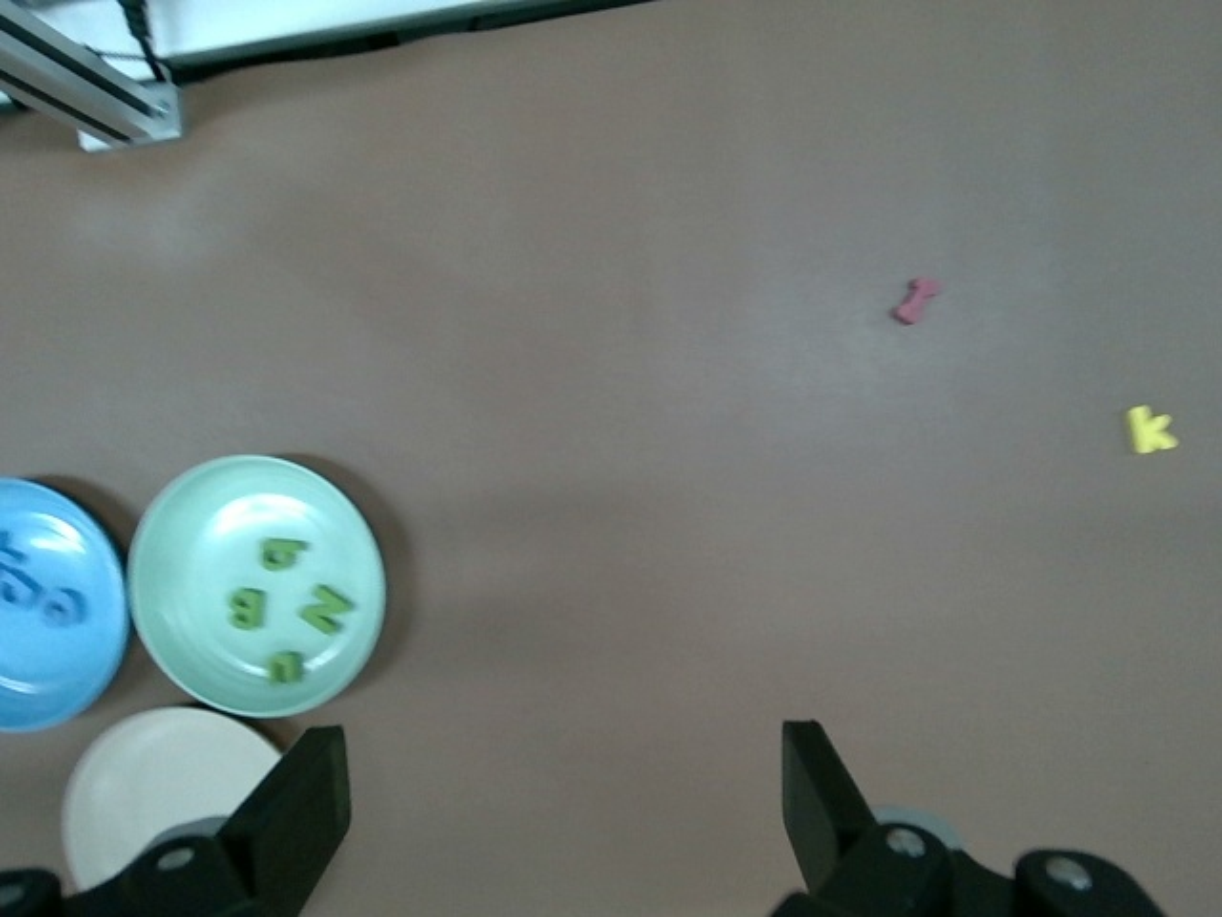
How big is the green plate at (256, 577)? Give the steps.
Real size ≈ 19.6 cm
Opposite edges: (256, 457), (256, 715)
Size in pixels = 715 − 457 = 258 px
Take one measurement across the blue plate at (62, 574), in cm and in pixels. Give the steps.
Real size ≈ 17.4 cm
Opposite edges: (63, 497), (63, 719)
Size in pixels = 719 − 497 = 222 px
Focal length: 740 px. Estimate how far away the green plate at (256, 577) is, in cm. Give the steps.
Distance = focal length × real size ÷ size in pixels = 740 × 19.6 ÷ 258 = 56.2 cm
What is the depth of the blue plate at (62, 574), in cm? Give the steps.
Distance = focal length × real size ÷ size in pixels = 740 × 17.4 ÷ 222 = 58.0 cm
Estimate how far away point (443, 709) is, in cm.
57.1
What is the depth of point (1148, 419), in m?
0.513
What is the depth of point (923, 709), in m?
0.541
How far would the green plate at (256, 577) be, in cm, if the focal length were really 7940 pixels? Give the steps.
Distance = focal length × real size ÷ size in pixels = 7940 × 19.6 ÷ 258 = 603.2 cm
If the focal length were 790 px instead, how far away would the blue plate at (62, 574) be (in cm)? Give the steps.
Distance = focal length × real size ÷ size in pixels = 790 × 17.4 ÷ 222 = 61.9 cm
